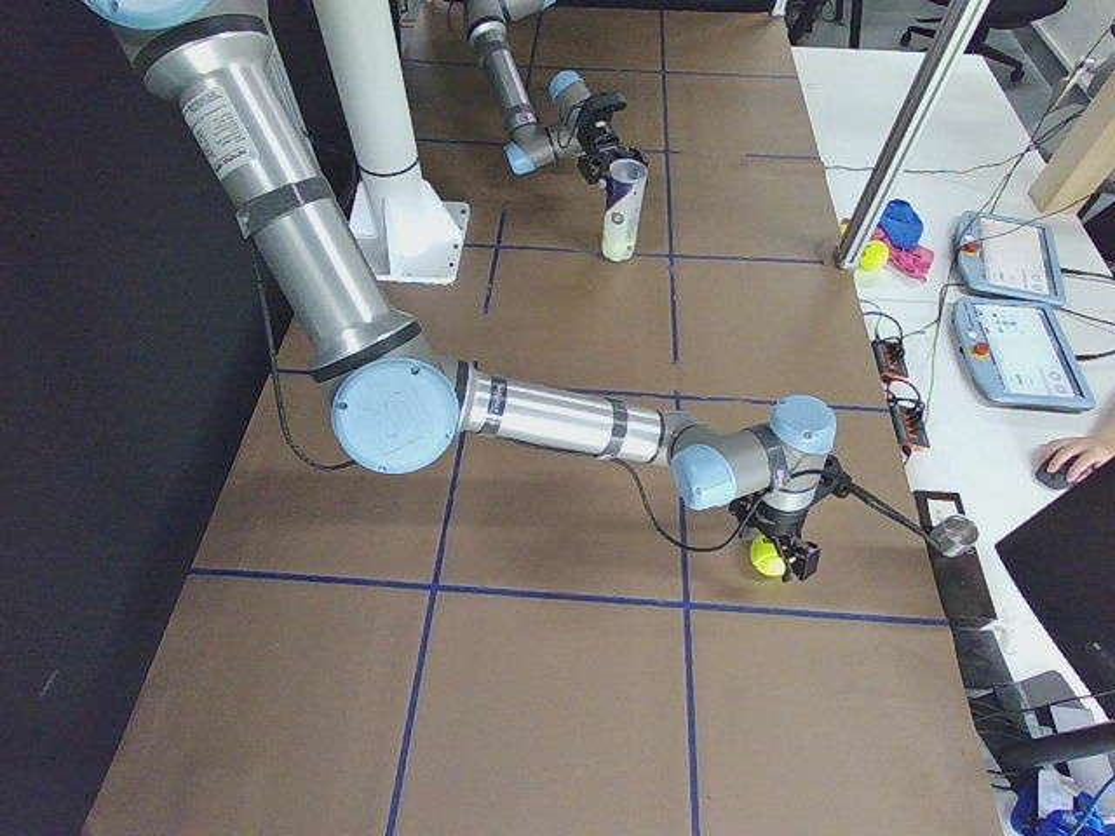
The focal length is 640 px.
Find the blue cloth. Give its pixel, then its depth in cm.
(899, 220), 168.3 cm
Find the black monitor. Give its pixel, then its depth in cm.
(1067, 558), 87.7 cm
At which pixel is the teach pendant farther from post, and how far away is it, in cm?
(1018, 356), 142.0 cm
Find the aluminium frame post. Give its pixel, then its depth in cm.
(950, 39), 102.9 cm
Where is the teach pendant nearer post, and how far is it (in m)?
(1018, 260), 1.846 m
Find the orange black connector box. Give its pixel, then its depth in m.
(889, 352), 1.379 m
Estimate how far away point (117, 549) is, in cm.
99.4
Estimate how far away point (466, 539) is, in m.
1.072
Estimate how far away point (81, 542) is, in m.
0.914
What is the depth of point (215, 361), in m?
1.235
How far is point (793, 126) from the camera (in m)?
1.777
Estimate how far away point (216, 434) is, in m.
1.273
